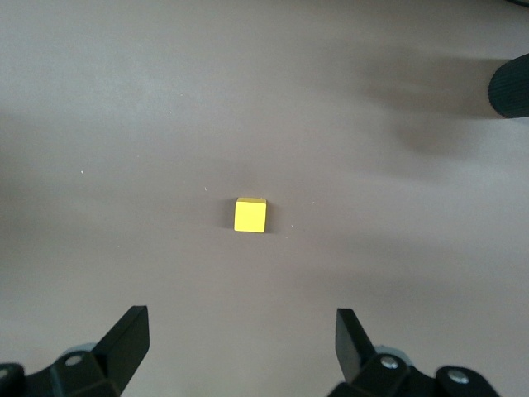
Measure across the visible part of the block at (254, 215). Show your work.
True size ≈ 5.2 cm
Edge pixels: (234, 214), (266, 216)
Apparent size = √((266 − 234)² + (216 − 214)²) = 32 px
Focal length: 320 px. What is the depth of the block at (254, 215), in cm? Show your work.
Distance from the camera = focal length × true size / apparent size = 320 × 5.2 / 32 = 52.0 cm
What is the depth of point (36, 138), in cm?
55.8
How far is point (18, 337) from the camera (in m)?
0.620
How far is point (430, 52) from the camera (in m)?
0.525
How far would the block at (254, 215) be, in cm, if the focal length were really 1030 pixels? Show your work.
Distance from the camera = focal length × true size / apparent size = 1030 × 5.2 / 32 = 167.4 cm
